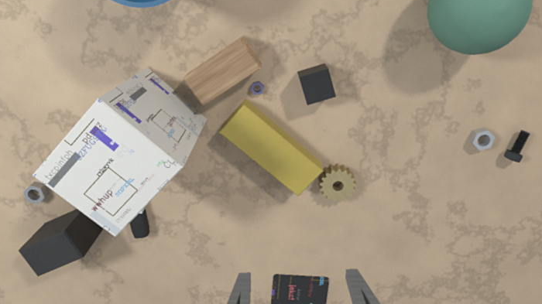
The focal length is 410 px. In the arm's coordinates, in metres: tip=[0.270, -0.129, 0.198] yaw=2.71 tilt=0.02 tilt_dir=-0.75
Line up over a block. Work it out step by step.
Block: pixel (271, 147)
Spot straight below the gripper: (283, 115)
Gap right in the image ≈ -0.011 m
Gap up in the image ≈ -0.019 m
Image right, in the arm's axes = (cos(yaw), sin(yaw)) = (cos(2.71), sin(2.71)) = (-0.908, 0.418)
Image up, in the arm's axes = (-sin(yaw), cos(yaw)) = (-0.418, -0.908)
Move = gap right × image right + gap up × image up = -0.011 × (-0.908, 0.418) + (-0.019) × (-0.418, -0.908) = (0.018, 0.013) m
Goal = tip + move = (0.270, -0.129) + (0.018, 0.013) = (0.288, -0.116) m
Length of the move = √(0.018² + 0.013²) = 0.022 m
Lined up already (within 0.02 m)? 0.022 ≥ 0.02, so no
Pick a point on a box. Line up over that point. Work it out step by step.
Box: pixel (123, 151)
Spot straight below the gripper: (283, 115)
Gap right in the image ≈ -0.098 m
Gap up in the image ≈ 0.012 m (measured in the arm's xy plane; from this camera angle, the point appears below the landing spot)
Image right, in the arm's axes = (cos(yaw), sin(yaw)) = (cos(2.71), sin(2.71)) = (-0.908, 0.418)
Image up, in the arm's axes = (-sin(yaw), cos(yaw)) = (-0.418, -0.908)
Move = gap right × image right + gap up × image up = -0.098 × (-0.908, 0.418) + 0.012 × (-0.418, -0.908) = (0.084, -0.052) m
Goal = tip + move = (0.270, -0.129) + (0.084, -0.052) = (0.354, -0.181) m
Length of the move = √(0.084² + (-0.052)²) = 0.099 m
Lined up already (within 0.02 m)? 0.099 ≥ 0.02, so no
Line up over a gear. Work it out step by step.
Gear: pixel (339, 188)
Spot straight below the gripper: (283, 115)
Gap right in the image ≈ 0.047 m
Gap up in the image ≈ -0.064 m
Image right, in the arm's axes = (cos(yaw), sin(yaw)) = (cos(2.71), sin(2.71)) = (-0.908, 0.418)
Image up, in the arm's axes = (-sin(yaw), cos(yaw)) = (-0.418, -0.908)
Move = gap right × image right + gap up × image up = 0.047 × (-0.908, 0.418) + (-0.064) × (-0.418, -0.908) = (-0.016, 0.078) m
Goal = tip + move = (0.270, -0.129) + (-0.016, 0.078) = (0.254, -0.051) m
Length of the move = √((-0.016)² + 0.078²) = 0.080 m
Lined up already (within 0.02 m)? 0.080 ≥ 0.02, so no
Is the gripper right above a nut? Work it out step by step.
Nut: pixel (257, 91)
Spot straight below the gripper: (283, 115)
Gap right in the image ≈ -0.020 m
Gap up in the image ≈ 0.023 m
Image right, in the arm's axes = (cos(yaw), sin(yaw)) = (cos(2.71), sin(2.71)) = (-0.908, 0.418)
Image up, in the arm's axes = (-sin(yaw), cos(yaw)) = (-0.418, -0.908)
Move = gap right × image right + gap up × image up = -0.020 × (-0.908, 0.418) + 0.023 × (-0.418, -0.908) = (0.009, -0.029) m
Goal = tip + move = (0.270, -0.129) + (0.009, -0.029) = (0.279, -0.158) m
Length of the move = √(0.009² + (-0.029)²) = 0.030 m
Lined up (within 0.02 m)? 0.030 ≥ 0.02, so no
